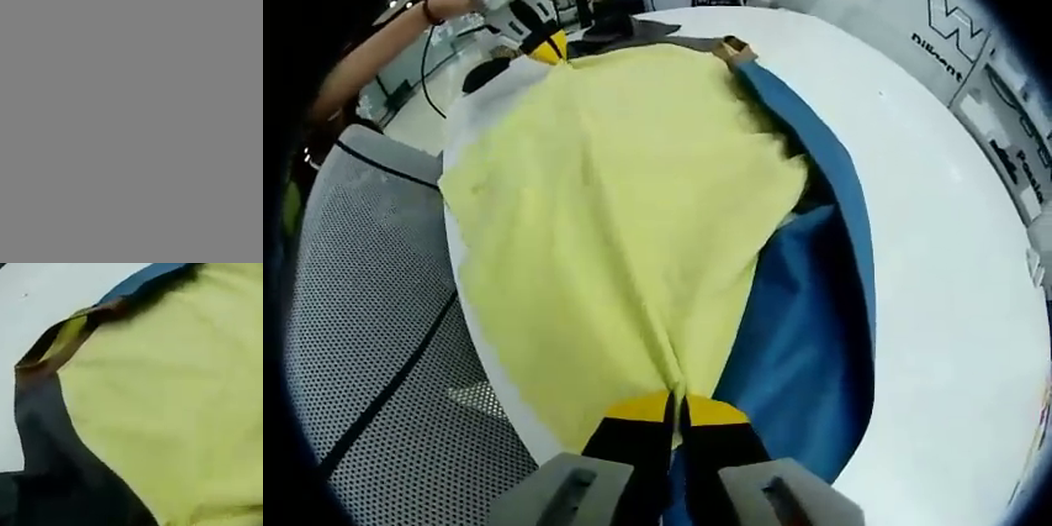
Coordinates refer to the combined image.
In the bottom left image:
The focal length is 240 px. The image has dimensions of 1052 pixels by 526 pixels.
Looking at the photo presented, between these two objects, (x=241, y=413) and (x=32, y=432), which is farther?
(x=32, y=432)

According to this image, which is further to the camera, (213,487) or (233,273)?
(233,273)

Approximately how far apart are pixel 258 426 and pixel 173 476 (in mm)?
62

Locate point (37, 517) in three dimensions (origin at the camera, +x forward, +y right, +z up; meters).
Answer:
(0.145, -0.072, -0.084)

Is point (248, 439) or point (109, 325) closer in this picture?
point (248, 439)

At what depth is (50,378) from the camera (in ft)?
0.719

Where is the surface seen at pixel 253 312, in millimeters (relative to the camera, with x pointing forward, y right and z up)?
(188, 107, 81)

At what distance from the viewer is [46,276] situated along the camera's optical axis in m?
0.426

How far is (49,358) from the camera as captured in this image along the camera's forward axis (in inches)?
9.05

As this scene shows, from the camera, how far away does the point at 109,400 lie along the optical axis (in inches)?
7.06

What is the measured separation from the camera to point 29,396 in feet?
0.703

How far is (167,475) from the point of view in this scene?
13.4 centimetres

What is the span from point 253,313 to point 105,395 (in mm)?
149

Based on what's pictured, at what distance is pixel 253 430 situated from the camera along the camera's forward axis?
0.131 metres

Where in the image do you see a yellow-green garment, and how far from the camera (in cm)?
(250,401), 14.2 cm

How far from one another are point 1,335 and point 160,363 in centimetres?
29.8

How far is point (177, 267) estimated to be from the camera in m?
0.227

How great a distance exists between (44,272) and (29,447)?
1.440ft
